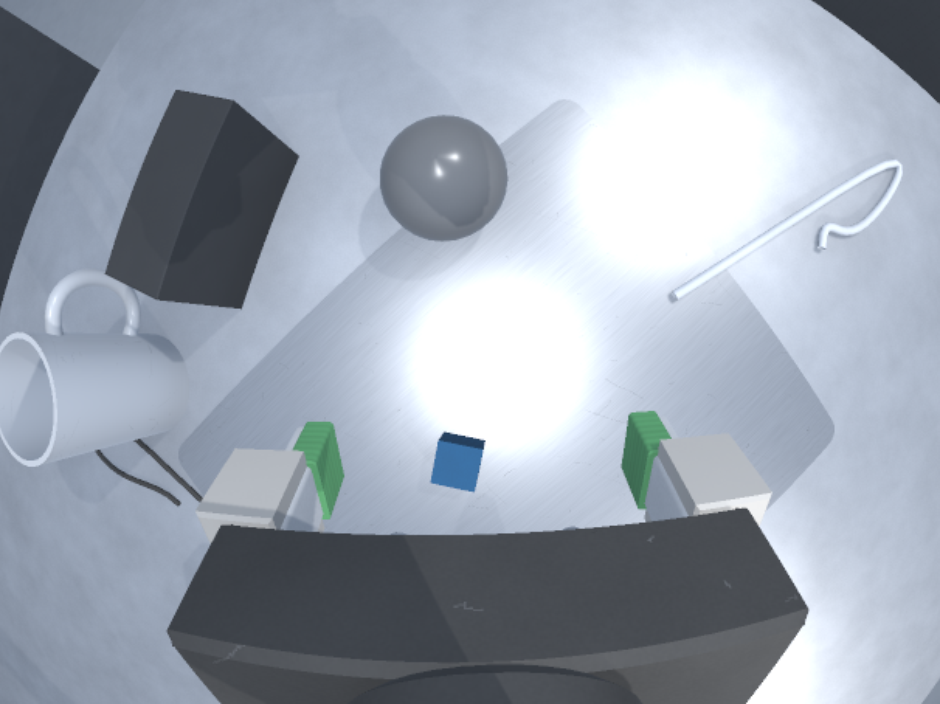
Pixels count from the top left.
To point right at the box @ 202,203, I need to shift 5.1 inches to the left and 2.6 inches up.
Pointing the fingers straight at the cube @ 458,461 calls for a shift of 0.4 inches to the left and 2.6 inches down.
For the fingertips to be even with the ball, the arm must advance 3.8 inches.
